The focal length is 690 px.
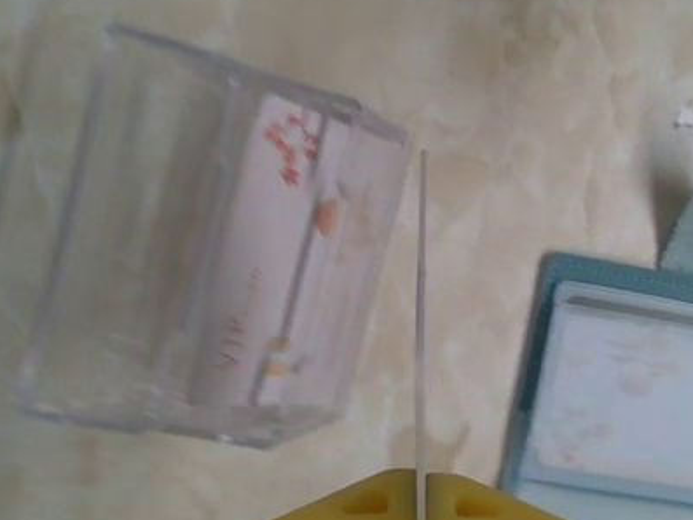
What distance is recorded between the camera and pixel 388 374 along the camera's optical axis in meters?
0.243

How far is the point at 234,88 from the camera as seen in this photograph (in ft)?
0.790

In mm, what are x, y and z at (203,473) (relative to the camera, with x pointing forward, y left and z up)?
(247, 50, -75)

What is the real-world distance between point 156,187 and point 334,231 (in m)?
0.072

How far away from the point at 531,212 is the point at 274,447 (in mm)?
123

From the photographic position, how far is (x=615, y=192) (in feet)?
0.778

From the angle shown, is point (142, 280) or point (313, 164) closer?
point (313, 164)

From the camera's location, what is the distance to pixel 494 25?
0.774 feet

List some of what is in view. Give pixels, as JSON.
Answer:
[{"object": "credit card", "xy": [421, 341]}]

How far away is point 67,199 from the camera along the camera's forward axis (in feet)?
0.801

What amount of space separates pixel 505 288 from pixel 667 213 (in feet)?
0.214

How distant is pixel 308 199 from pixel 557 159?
0.095 m

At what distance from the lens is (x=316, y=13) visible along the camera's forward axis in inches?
9.37

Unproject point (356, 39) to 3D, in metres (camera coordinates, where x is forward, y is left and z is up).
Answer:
(0.238, -0.004, 0.076)

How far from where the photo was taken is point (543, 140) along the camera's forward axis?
0.779 ft

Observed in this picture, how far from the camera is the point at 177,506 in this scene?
24.8 centimetres

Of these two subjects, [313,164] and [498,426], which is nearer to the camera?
[313,164]
